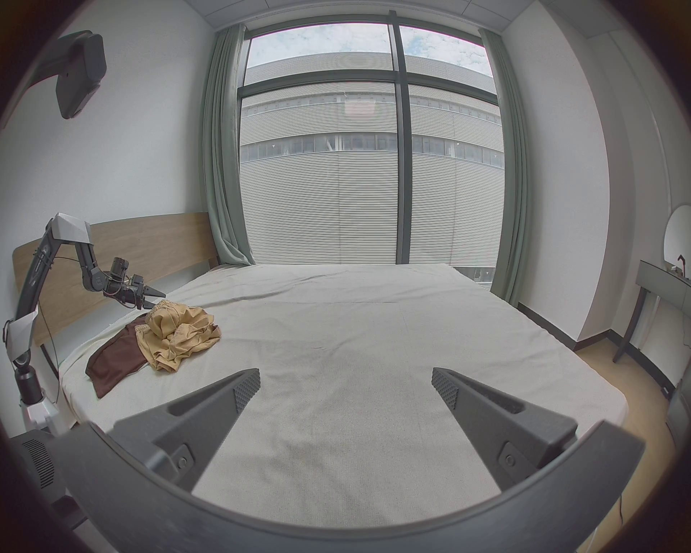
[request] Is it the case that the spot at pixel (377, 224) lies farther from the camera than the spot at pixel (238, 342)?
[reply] yes
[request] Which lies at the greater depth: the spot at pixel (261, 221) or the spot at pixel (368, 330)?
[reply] Looks like the spot at pixel (261, 221).
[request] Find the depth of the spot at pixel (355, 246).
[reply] Somewhere near 1.56 m.
